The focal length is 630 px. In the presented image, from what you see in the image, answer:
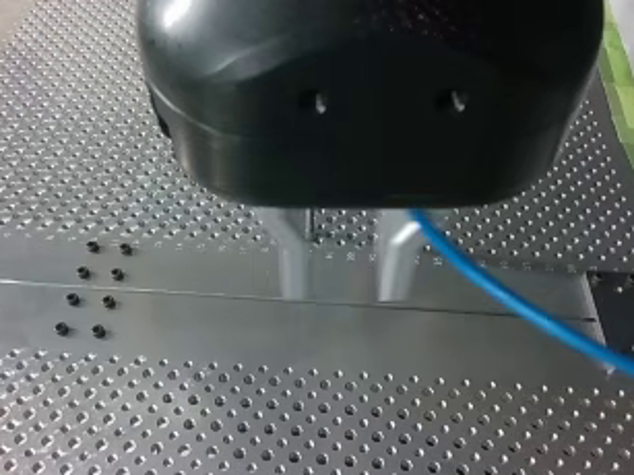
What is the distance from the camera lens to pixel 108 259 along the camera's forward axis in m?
0.56

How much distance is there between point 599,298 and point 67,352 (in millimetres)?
451

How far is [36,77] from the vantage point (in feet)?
2.44

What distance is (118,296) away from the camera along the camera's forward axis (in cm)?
53.8

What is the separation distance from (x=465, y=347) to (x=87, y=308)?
319mm

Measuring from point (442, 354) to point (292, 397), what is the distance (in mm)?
129

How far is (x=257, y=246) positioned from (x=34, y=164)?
10.20 inches

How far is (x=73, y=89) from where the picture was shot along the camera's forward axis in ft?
2.40

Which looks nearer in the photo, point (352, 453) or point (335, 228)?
point (352, 453)

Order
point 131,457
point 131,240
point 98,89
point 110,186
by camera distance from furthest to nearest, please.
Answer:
point 98,89 > point 110,186 > point 131,240 > point 131,457

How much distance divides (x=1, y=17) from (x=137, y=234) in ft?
1.48

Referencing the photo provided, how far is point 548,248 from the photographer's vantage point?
1.951 ft

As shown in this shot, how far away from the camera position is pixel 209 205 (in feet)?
2.02

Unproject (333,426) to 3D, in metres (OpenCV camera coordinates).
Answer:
(0.012, 0.141, 0.466)

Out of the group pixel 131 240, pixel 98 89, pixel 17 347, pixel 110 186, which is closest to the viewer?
pixel 17 347

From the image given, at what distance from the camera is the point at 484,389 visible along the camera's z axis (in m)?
0.49

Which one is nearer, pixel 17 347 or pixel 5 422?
pixel 5 422

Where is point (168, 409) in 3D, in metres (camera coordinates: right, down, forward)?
(-0.113, 0.131, 0.469)

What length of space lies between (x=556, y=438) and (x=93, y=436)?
340mm

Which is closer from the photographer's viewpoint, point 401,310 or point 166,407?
point 166,407

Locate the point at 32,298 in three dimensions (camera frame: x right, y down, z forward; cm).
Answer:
(-24.5, 5.2, 53.2)

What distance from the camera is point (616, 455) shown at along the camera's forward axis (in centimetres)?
46.0

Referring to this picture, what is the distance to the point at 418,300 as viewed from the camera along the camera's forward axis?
1.797 feet
